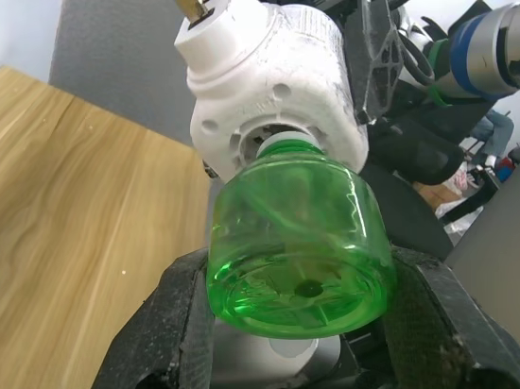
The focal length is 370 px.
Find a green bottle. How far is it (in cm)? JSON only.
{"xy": [300, 268], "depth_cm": 7.5}
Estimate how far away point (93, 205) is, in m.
0.419
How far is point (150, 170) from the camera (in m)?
0.511
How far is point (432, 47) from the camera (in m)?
0.324
